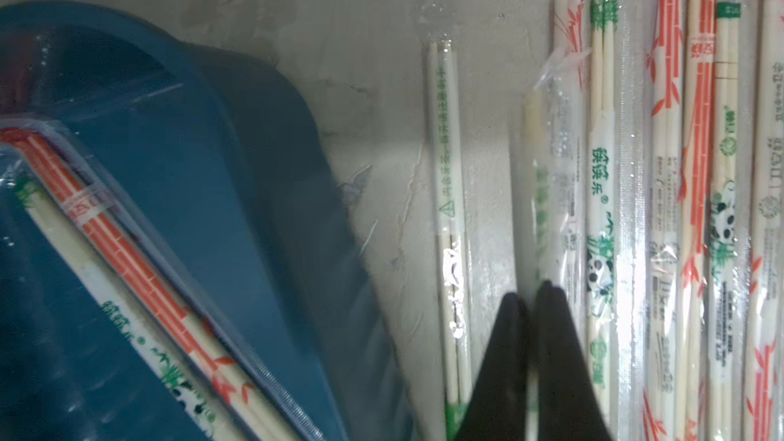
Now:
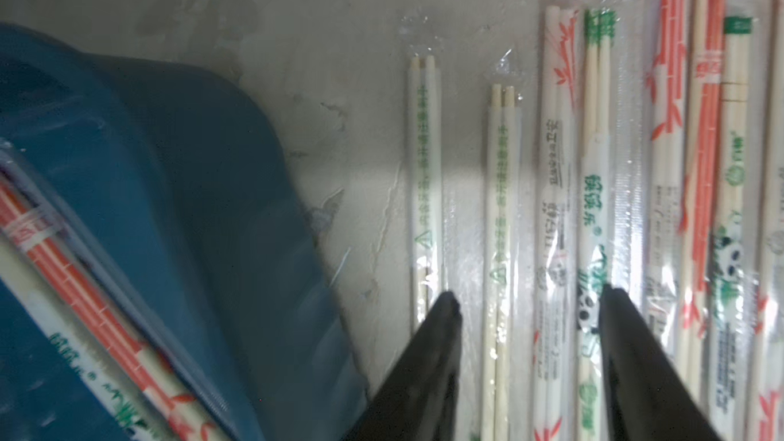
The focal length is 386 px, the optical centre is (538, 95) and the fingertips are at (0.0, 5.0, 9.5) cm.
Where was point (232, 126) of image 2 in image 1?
[276, 105]
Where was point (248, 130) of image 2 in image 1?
[288, 110]
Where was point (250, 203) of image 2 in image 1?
[295, 172]
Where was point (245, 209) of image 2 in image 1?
[292, 177]
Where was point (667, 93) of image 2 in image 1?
[666, 72]
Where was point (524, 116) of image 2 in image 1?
[537, 95]
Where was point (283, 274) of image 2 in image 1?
[322, 243]
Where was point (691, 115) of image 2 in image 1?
[687, 92]
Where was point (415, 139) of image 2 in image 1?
[435, 117]
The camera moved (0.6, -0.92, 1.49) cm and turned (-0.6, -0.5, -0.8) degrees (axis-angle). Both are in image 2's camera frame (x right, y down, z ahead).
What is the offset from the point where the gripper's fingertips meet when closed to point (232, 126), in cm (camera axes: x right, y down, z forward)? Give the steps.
Match in image 1: (276, 105)
Lens distortion: small
Corrected for the turn = (276, 105) rotated by (0.6, 0.5, 0.8) degrees = (281, 97)
Shift in x = 281 − 232 = 49 px
Pixels from centre = 281 − 538 = -257 px
Depth = (focal length × move right − pixels from centre × move ahead) / shift = (386 × 0.6 − (-257) × 1.49) / 49 = (231.6 − (-382.93)) / 49 = 614.53 / 49 = 12.5 cm
Right of the camera = (x − centre x) × depth / focal length = (232 − 538) × 12.5 / 386 = -9.9 cm
Down from the camera = (y − centre y) × depth / focal length = (126 − 95) × 12.5 / 386 = 1.0 cm
From the fingertips = (right, down, depth) − fingertips = (-9.9, 1.0, 12.5) − (0.0, 5.0, 9.5) = (-9.9, -4.0, 3.0) cm
If I closed now, would that point be between the fingertips? no
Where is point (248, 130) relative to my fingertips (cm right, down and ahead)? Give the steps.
Match in image 1: (288, 110)
Lens distortion: small
Corrected for the turn = (288, 110) rotated by (0.6, 0.5, 0.8) degrees = (293, 102)
Shift in x = 293 − 248 = 45 px
Pixels from centre = 293 − 538 = -245 px
Depth = (focal length × move right − pixels from centre × move ahead) / shift = (386 × 0.6 − (-245) × 1.49) / 45 = (231.6 − (-365.05)) / 45 = 596.65 / 45 = 13.3 cm
Right of the camera = (x − centre x) × depth / focal length = (248 − 538) × 13.3 / 386 = -10.0 cm
Down from the camera = (y − centre y) × depth / focal length = (130 − 95) × 13.3 / 386 = 1.2 cm
From the fingertips = (right, down, depth) − fingertips = (-10.0, 1.2, 13.3) − (0.0, 5.0, 9.5) = (-10.0, -3.8, 3.8) cm
If I closed now, would that point be between the fingertips? no
